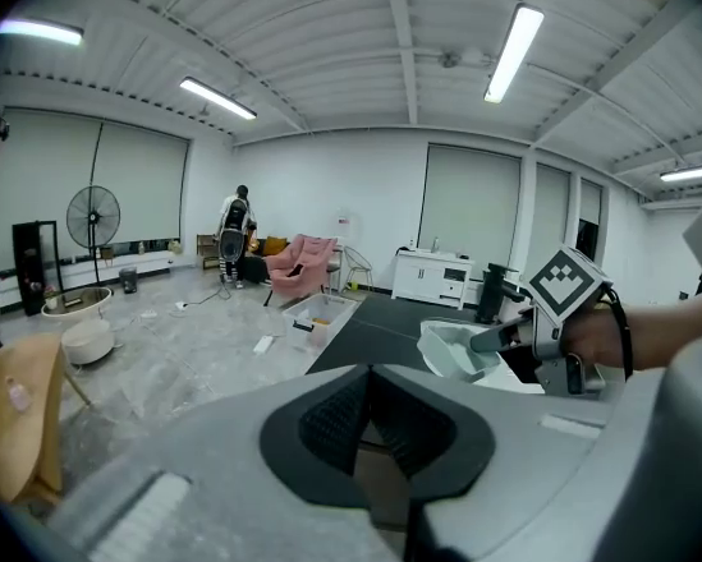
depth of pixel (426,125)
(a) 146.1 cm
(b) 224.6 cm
b
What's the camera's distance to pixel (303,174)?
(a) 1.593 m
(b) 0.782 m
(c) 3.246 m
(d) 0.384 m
c
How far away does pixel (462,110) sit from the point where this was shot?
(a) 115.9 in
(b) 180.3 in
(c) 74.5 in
c
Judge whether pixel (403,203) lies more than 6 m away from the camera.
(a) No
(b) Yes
a
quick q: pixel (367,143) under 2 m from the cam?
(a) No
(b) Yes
a
